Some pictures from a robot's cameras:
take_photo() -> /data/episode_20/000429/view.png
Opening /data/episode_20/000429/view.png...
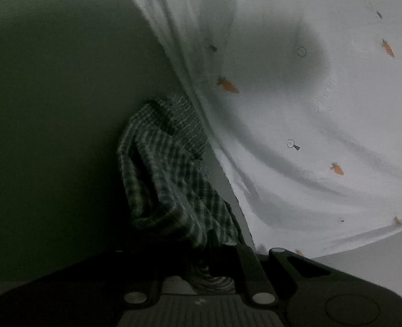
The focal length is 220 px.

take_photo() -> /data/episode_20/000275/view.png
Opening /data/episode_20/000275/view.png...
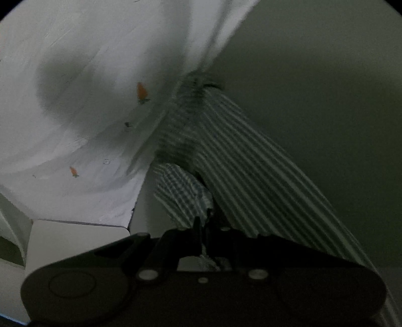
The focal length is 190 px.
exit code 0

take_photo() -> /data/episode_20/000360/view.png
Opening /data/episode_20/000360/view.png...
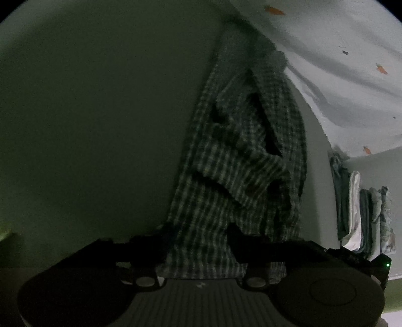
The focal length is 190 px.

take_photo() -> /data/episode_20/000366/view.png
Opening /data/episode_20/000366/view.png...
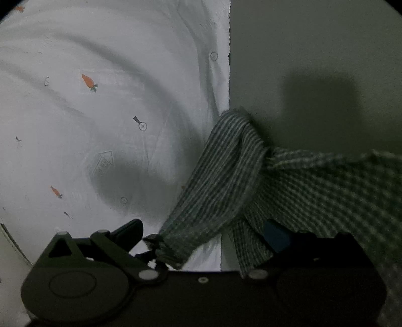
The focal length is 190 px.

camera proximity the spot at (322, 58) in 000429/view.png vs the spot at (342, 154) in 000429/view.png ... the spot at (322, 58) in 000429/view.png
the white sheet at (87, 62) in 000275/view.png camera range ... 34.0 cm
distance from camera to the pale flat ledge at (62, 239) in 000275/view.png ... 68.9 cm
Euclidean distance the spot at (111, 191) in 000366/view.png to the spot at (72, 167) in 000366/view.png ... 17.9 cm
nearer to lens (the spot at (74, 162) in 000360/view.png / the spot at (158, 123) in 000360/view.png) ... the spot at (74, 162) in 000360/view.png
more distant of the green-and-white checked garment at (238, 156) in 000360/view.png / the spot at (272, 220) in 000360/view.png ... the spot at (272, 220) in 000360/view.png
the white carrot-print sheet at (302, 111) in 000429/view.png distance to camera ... 58.6 cm
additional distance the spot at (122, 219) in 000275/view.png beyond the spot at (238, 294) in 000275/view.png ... 81.2 cm
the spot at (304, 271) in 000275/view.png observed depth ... 5.2 cm
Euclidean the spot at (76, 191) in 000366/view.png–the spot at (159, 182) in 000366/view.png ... 34.9 cm
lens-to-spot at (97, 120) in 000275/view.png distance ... 47.8 cm
